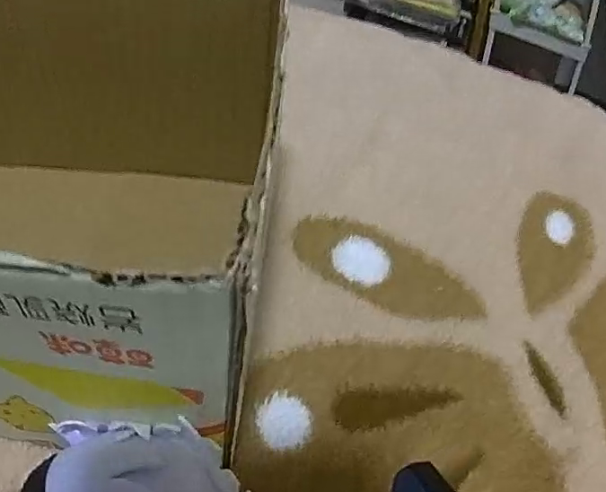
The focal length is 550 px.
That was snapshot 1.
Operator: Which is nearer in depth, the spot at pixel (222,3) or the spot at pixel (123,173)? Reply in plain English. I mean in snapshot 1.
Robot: The spot at pixel (222,3) is closer to the camera.
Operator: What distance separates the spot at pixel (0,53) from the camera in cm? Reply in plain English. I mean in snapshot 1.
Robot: 20.4cm.
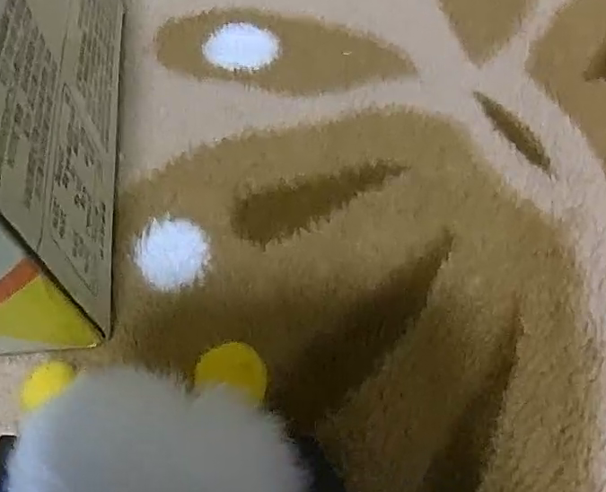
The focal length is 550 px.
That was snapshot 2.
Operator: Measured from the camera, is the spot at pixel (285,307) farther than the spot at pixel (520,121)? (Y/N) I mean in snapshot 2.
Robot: N
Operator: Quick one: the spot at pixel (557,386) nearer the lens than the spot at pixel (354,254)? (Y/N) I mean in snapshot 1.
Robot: Y
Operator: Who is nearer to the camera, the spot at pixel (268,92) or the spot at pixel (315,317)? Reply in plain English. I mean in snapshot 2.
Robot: The spot at pixel (315,317), it seems.
